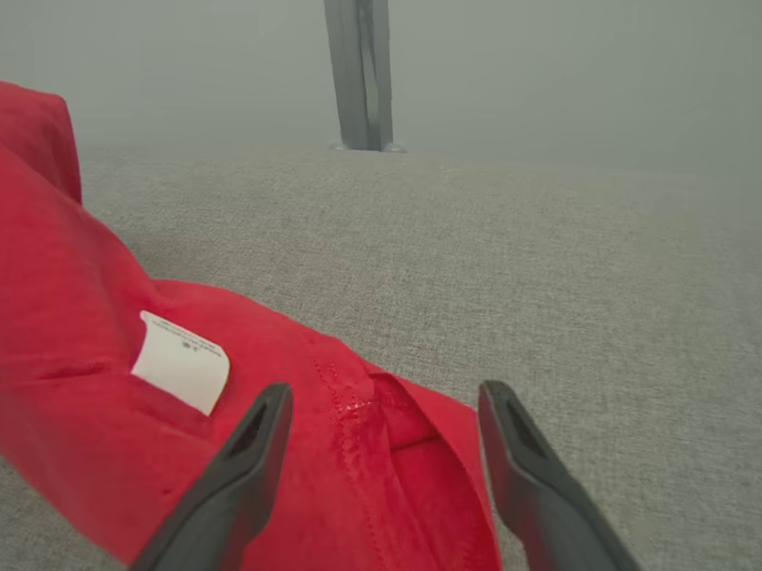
How much distance separates the camera from the red hem? Reply in plain English.
=> Maybe 146 mm.
How wide is the white label, so I know how far to open the claw? Reply in plain English.
=> My estimate is 24 mm.
